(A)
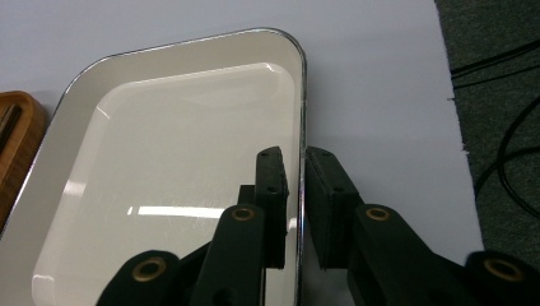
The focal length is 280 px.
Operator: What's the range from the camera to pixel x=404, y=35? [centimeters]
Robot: About 13.6cm.
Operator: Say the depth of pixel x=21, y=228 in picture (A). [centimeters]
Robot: About 14.1cm.
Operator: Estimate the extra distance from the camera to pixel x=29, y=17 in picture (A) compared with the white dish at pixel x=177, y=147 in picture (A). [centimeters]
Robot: About 11.7cm.
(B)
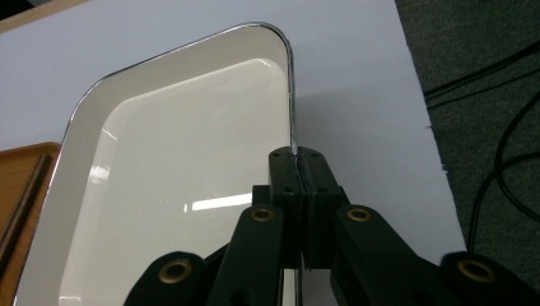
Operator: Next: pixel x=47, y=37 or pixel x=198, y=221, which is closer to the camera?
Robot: Pixel x=198, y=221.
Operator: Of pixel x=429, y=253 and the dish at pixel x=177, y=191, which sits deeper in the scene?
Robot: The dish at pixel x=177, y=191.
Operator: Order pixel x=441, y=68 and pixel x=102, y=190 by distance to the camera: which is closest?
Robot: Pixel x=102, y=190.
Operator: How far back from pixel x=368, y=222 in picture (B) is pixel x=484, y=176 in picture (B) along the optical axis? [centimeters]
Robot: About 60.6cm.
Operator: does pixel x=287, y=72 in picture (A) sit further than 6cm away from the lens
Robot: Yes.
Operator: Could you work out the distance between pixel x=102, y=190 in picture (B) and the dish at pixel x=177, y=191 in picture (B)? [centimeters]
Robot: About 5.7cm.
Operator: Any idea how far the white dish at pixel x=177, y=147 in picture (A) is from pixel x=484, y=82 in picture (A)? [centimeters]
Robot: About 87.9cm.
